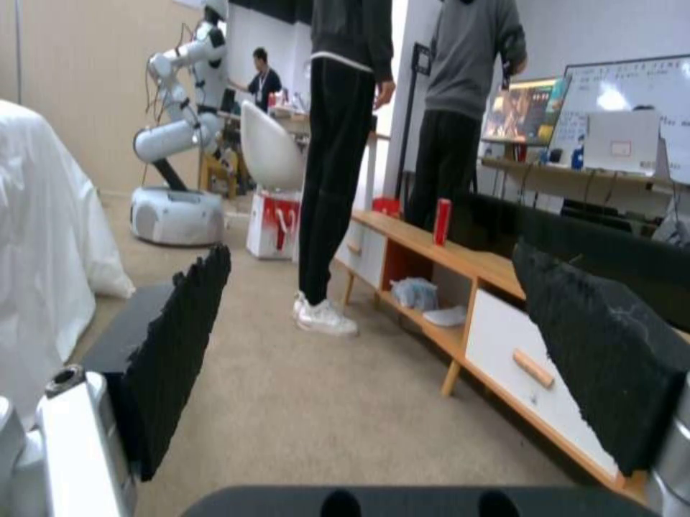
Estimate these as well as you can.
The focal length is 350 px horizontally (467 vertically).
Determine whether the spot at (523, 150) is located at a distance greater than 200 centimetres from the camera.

Yes

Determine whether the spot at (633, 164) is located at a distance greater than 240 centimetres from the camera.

No

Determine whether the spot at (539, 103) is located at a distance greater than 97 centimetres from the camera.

Yes

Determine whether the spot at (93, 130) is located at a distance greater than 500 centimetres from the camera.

No

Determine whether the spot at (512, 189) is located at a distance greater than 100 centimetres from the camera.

Yes

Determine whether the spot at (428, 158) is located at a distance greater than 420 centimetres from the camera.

No

